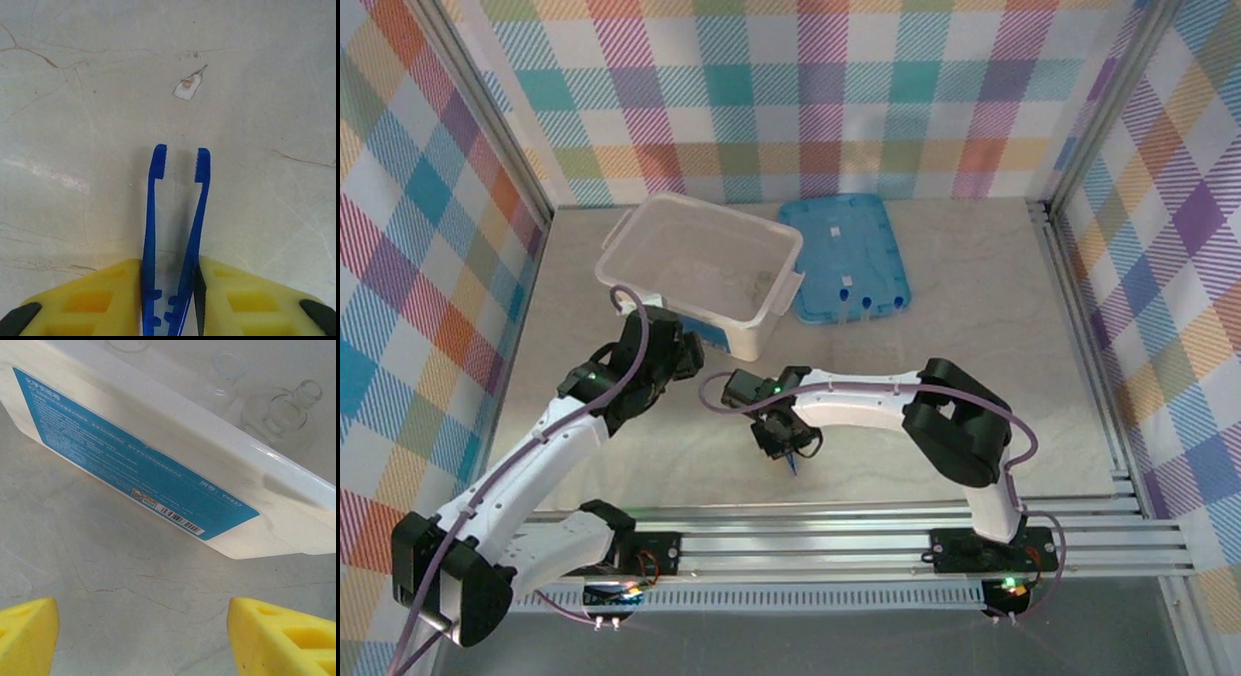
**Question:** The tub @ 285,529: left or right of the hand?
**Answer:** Right

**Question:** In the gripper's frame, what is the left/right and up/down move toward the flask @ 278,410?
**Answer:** Right: 13.6 cm / up: 4.2 cm

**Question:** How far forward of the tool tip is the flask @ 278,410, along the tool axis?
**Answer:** 21.8 cm

